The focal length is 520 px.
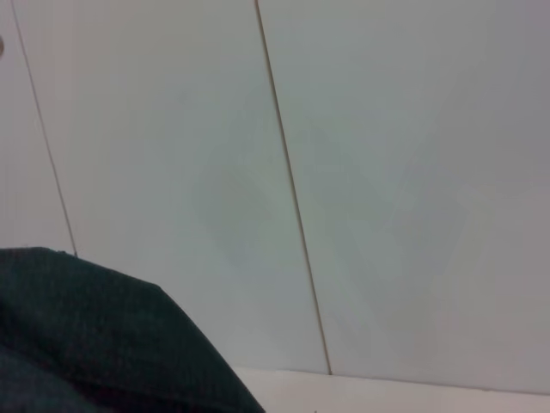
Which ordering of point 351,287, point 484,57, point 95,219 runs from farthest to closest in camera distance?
1. point 95,219
2. point 351,287
3. point 484,57

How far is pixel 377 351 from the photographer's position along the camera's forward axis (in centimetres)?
48.1

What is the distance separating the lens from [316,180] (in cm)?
47.8

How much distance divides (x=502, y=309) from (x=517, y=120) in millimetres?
147

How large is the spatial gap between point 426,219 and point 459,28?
148 millimetres

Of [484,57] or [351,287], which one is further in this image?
[351,287]

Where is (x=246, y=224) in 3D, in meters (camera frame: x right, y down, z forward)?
(-0.036, 0.016, 0.534)

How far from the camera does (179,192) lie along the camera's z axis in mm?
575

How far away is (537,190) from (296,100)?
8.33 inches

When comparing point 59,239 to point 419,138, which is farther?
point 59,239

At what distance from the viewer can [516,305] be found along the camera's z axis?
1.333ft

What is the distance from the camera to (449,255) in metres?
0.43

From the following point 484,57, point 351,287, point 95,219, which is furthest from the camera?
point 95,219

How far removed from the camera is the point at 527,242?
1.286ft

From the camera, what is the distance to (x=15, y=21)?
0.68m

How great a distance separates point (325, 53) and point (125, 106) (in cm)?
26.1

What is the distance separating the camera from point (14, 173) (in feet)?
2.45

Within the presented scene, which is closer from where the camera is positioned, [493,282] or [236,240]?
[493,282]

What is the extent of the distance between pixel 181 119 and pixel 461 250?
30.9 centimetres

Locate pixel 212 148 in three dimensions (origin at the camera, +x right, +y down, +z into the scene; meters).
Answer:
(-0.070, -0.062, 0.536)

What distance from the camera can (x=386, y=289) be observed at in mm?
463

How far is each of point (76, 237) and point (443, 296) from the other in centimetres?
48.6

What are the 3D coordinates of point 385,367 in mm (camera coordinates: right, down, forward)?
(97, 147, 484)
